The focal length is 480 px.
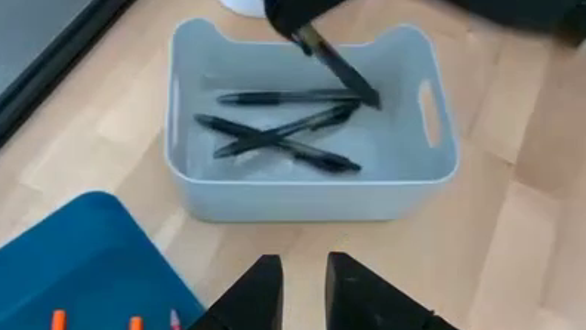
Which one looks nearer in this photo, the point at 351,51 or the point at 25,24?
the point at 351,51

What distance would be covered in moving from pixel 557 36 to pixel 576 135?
12.4 centimetres

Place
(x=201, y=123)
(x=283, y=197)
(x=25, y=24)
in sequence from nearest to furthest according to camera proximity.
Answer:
(x=283, y=197) < (x=201, y=123) < (x=25, y=24)

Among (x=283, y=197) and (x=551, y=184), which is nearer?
(x=283, y=197)

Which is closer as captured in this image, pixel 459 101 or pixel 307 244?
pixel 307 244

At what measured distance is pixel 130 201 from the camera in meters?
0.367

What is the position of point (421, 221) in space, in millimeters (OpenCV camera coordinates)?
(102, 46, 393)

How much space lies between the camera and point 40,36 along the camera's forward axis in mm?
1497

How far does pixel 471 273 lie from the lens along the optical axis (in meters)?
0.376

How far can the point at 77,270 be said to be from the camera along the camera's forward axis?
334 mm

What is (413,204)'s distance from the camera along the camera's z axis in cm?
36.0

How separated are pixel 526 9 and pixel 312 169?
0.250 m

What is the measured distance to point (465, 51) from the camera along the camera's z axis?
19.48 inches

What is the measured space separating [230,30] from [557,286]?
0.362 meters

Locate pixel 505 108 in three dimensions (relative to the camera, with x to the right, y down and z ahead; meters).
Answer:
(0.197, -0.052, 0.463)

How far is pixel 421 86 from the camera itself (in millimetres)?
399

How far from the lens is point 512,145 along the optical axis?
442mm

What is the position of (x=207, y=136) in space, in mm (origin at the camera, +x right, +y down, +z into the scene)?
(-73, -23, 404)

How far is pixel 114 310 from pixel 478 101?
1.203 ft

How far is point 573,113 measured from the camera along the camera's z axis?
18.57 inches

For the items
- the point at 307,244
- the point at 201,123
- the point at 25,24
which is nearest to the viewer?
the point at 307,244

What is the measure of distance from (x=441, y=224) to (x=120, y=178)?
0.262 meters

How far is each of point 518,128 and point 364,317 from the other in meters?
0.428
